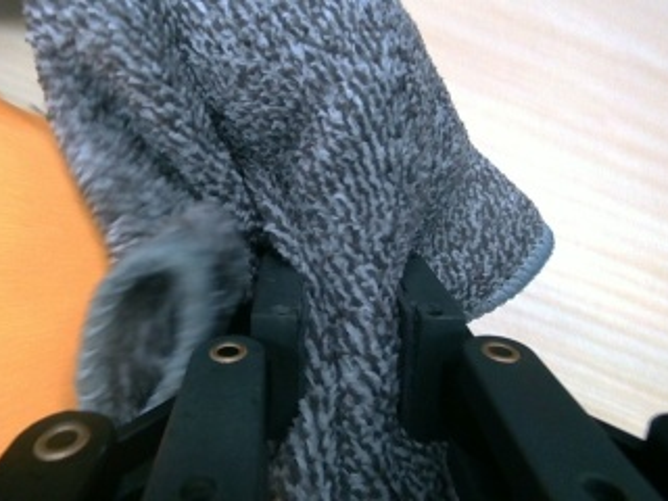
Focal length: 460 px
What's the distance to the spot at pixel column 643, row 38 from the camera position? 28.9 cm.
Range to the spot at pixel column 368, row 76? 8.6 cm.
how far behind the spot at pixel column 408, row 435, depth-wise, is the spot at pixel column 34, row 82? 13.2 cm.
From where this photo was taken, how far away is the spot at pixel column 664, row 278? 23.4 cm.
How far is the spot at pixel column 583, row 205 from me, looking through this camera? 24.1 cm.
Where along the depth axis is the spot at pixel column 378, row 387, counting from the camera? 8.1 cm.
